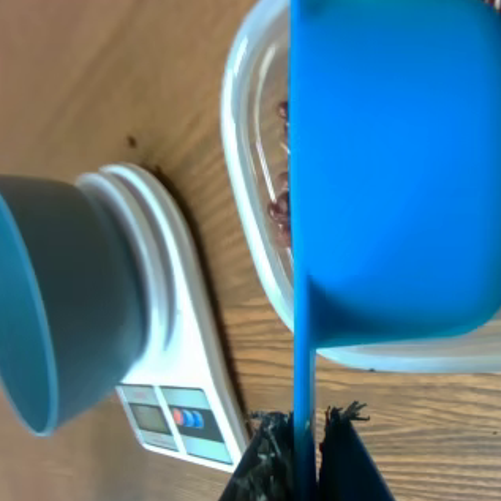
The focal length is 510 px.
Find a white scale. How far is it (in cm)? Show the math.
Pixel: (176, 391)
Edge pixels: (112, 164), (197, 464)
Span in pixels = √((197 − 112)² + (464 − 164)²) = 312 px
Physical span ≈ 21.8 cm
Distance from the camera = focal length × physical span ÷ span in pixels = 510 × 21.8 ÷ 312 = 35.6 cm
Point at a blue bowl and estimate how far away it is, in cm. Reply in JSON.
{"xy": [52, 278], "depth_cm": 26.2}
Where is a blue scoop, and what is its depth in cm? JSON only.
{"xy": [432, 206], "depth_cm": 9.3}
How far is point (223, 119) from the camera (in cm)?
17.3
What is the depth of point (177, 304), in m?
0.323
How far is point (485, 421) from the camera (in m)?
0.210
